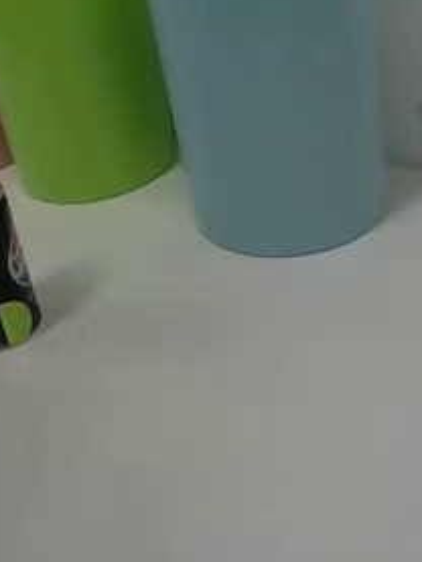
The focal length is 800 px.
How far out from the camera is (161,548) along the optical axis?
0.39 metres

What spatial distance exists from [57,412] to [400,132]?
1.153 ft

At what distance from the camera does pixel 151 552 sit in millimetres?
389

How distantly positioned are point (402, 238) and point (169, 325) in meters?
0.17

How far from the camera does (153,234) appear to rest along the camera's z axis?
625mm

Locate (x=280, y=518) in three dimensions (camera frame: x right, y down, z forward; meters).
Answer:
(0.032, 0.109, 0.395)

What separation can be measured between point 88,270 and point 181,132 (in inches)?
4.93

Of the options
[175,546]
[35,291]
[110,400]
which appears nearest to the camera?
[175,546]

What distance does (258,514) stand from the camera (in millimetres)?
399

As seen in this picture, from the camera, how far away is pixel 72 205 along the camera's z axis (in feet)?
2.24

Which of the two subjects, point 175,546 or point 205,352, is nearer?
point 175,546

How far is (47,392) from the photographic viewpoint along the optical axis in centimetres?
49.1

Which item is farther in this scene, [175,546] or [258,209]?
[258,209]

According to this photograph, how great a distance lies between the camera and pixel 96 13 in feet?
1.96

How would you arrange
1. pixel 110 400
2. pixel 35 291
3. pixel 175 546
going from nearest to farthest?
pixel 175 546 → pixel 110 400 → pixel 35 291

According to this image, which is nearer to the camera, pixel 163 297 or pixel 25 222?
pixel 163 297

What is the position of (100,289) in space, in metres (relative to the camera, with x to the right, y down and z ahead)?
(-0.079, 0.005, 0.574)

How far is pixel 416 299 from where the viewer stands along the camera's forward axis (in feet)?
1.68

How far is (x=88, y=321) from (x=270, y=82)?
20.0 cm

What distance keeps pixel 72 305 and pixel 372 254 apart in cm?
21.0

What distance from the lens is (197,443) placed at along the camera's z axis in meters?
0.44

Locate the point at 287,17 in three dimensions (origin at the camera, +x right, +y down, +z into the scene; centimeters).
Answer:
(4.6, -15.9, 46.8)

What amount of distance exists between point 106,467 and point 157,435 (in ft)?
0.11
